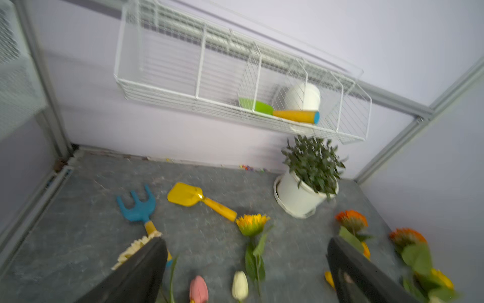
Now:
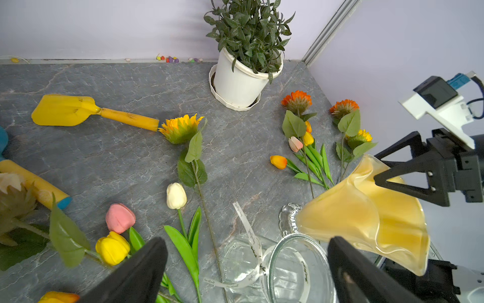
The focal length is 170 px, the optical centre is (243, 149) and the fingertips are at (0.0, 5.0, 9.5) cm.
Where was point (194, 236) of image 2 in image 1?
out of view
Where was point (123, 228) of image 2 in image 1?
[200, 301]
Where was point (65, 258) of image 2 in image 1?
out of view
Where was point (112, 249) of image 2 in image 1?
out of view
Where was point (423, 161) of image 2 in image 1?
out of view
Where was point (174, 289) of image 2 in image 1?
out of view
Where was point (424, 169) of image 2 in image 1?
out of view
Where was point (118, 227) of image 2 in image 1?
[197, 298]
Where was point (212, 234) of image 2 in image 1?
out of view
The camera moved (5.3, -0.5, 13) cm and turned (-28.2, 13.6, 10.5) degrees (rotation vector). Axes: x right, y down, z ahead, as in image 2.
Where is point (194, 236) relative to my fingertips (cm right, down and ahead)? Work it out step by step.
Same point in image 1: out of view, so can't triangulate
Depth ≈ 31.2 cm
Right of the camera ≈ -9.1 cm
Down from the camera ≈ 15.0 cm
From the fingertips = (right, down, depth) - fingertips = (-9.1, 15.0, 31.2) - (0.0, 5.0, 9.5) = (-9.1, 10.0, 21.7) cm
Between the fingers? no
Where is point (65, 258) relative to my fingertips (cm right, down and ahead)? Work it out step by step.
Same point in image 1: out of view, so can't triangulate
Depth ≈ 20.1 cm
Right of the camera ≈ -21.2 cm
Down from the camera ≈ 12.1 cm
From the fingertips = (right, down, depth) - fingertips = (-21.2, 12.1, 20.1) - (0.0, 5.0, 9.5) = (-21.2, 7.1, 10.6) cm
Between the fingers? no
